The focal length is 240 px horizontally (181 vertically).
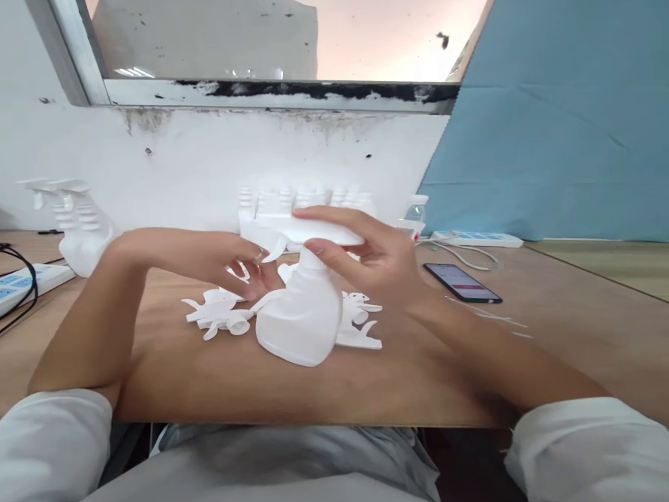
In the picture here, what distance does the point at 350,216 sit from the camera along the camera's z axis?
0.595 ft

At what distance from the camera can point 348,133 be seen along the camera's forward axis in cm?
61.5

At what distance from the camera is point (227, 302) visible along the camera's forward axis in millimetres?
379

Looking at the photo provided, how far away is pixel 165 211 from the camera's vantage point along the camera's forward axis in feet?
1.982

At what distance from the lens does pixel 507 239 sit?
2.875 feet

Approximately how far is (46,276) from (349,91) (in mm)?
850

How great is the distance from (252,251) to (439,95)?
2.363ft

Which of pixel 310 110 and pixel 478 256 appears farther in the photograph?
pixel 478 256

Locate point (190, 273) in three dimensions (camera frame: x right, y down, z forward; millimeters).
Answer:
(-121, 26, 178)

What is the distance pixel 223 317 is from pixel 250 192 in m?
0.421

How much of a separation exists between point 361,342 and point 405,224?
1.070 feet

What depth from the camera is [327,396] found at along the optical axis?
0.283 metres

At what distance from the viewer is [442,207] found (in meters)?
0.832

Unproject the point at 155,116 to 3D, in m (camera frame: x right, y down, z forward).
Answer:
(-0.412, -0.421, 0.478)

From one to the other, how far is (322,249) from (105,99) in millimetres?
762

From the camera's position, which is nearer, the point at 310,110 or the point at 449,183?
the point at 310,110

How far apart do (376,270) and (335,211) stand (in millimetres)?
65

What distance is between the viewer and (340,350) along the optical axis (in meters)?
0.355

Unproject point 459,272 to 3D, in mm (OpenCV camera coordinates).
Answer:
(271, 66, 631)

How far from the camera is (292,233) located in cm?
19.0
